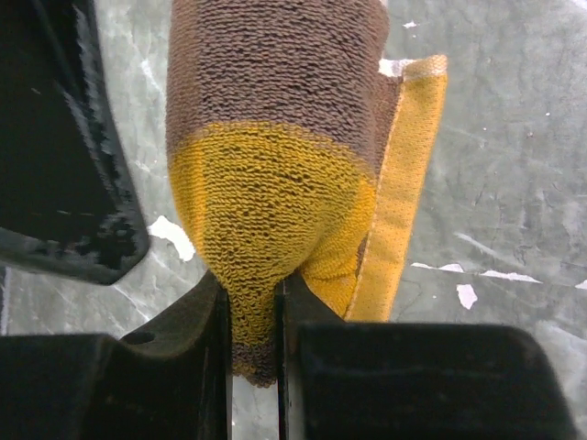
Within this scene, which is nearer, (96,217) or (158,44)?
(96,217)

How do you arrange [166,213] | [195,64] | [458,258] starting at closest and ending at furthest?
[195,64] → [458,258] → [166,213]

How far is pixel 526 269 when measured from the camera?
140mm

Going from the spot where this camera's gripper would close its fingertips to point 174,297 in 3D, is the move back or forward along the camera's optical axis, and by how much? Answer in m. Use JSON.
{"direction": "forward", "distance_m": 0.045}

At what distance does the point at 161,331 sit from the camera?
7.7 cm

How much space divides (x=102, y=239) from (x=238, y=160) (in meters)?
0.050

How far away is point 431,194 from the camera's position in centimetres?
15.2

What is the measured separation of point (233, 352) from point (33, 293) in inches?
7.37

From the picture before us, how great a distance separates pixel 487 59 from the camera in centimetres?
14.6

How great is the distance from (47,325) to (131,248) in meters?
0.208

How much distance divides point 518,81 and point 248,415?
173mm

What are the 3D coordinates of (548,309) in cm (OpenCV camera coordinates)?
(8.6, 3.0, 13.8)

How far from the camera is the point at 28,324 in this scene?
234 mm

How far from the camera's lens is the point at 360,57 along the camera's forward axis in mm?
118

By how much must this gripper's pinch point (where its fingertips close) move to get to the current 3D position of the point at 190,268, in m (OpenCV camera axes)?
(-0.038, 0.005, 0.042)

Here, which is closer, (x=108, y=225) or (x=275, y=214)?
(x=108, y=225)

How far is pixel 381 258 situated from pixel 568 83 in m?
0.086

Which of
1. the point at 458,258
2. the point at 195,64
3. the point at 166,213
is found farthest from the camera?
the point at 166,213

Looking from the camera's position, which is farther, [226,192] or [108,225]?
[226,192]

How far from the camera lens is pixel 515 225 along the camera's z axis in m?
0.142

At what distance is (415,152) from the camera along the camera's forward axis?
145mm

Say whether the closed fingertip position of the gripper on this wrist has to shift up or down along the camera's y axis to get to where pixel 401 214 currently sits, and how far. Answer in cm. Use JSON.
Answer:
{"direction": "up", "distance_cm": 2.0}

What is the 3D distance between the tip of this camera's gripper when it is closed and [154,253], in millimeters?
77

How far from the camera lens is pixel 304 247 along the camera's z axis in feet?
0.371

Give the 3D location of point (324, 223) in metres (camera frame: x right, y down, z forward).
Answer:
(0.009, 0.001, 0.114)

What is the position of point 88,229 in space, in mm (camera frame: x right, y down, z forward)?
(-31, 1, 59)
